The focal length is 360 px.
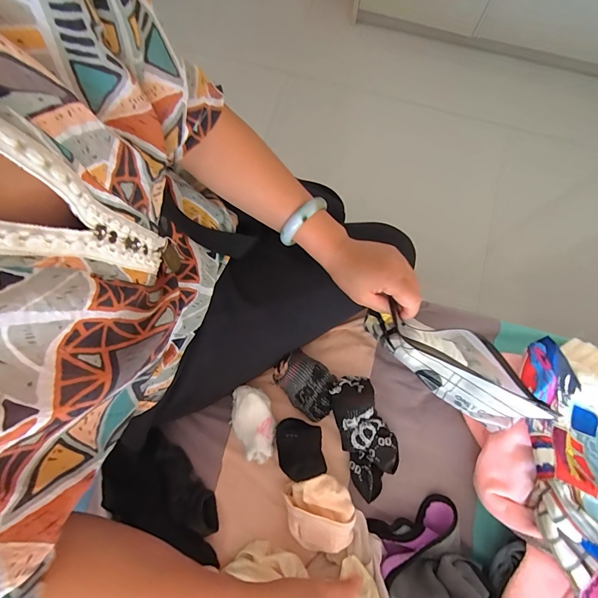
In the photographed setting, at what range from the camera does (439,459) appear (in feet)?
1.634

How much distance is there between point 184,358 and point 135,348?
144 millimetres

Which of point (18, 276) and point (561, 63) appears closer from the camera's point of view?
point (18, 276)

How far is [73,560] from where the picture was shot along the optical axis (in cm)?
32.8

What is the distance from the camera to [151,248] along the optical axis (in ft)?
1.102

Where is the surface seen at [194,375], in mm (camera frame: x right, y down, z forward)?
(-131, 96, 448)

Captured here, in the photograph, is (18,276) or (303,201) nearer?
(18,276)

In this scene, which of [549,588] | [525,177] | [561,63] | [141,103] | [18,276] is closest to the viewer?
[18,276]

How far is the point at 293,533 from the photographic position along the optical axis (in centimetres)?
46.0

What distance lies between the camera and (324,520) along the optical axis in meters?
0.435

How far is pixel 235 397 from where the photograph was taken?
1.600 ft

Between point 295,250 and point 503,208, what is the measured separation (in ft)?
5.309

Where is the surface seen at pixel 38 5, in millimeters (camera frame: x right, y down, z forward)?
(-142, -159, 195)

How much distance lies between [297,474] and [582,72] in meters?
1.652

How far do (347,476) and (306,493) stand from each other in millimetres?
77

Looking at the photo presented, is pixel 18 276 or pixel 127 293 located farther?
pixel 127 293

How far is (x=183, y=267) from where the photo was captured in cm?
39.6

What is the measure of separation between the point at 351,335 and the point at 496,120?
1174 millimetres

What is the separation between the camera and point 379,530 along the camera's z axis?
457 millimetres

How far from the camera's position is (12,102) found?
191 millimetres

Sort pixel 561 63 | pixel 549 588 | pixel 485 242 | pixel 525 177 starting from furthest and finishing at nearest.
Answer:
pixel 485 242, pixel 525 177, pixel 561 63, pixel 549 588

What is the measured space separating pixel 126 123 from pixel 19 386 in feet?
0.681

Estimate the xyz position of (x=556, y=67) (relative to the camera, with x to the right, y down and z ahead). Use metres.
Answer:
(0.922, -0.828, 1.284)
